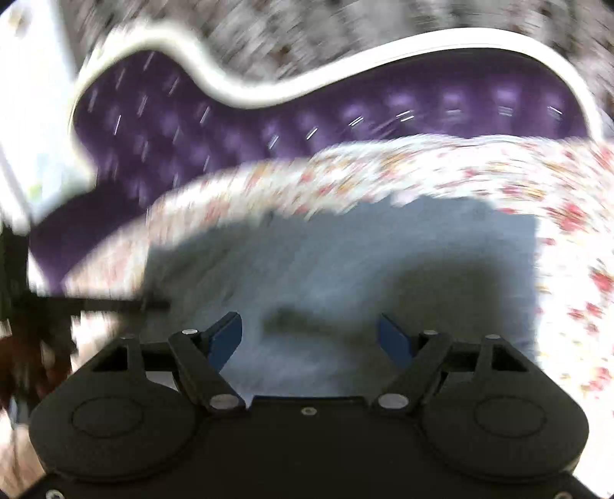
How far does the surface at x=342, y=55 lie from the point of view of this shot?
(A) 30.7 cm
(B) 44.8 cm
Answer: B
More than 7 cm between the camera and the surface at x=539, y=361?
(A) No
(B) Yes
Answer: B
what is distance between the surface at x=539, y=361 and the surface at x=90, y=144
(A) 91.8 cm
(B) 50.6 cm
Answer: A
